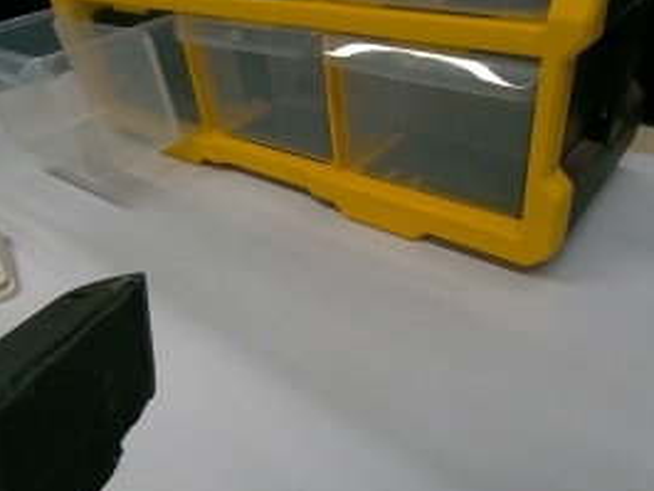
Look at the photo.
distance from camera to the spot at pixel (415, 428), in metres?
0.206 metres
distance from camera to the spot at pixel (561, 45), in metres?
0.205 metres
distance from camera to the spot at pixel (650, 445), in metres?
0.187 metres
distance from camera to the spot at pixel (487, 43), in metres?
0.223 metres
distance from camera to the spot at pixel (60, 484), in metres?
0.066 metres
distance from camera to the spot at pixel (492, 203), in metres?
0.274 metres
